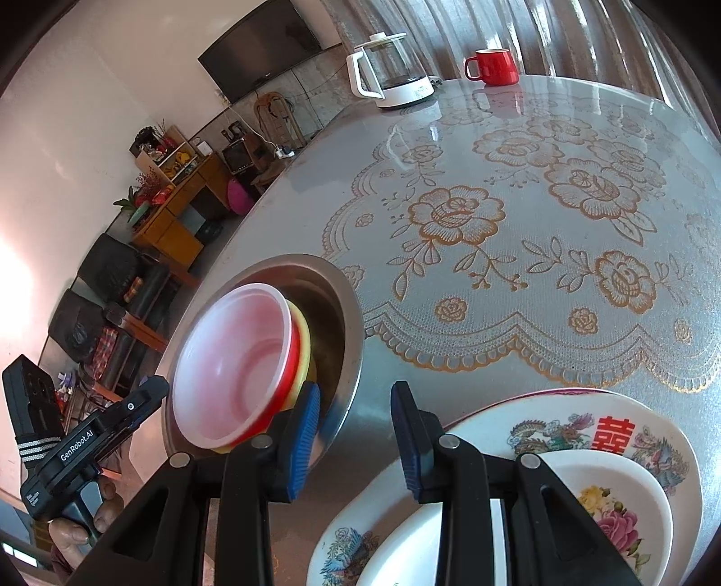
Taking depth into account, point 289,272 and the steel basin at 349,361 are 90mm apart.
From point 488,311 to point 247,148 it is 2498mm.
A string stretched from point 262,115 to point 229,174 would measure 872mm.
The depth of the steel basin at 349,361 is 124mm.
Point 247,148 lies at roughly 1949mm from the camera.
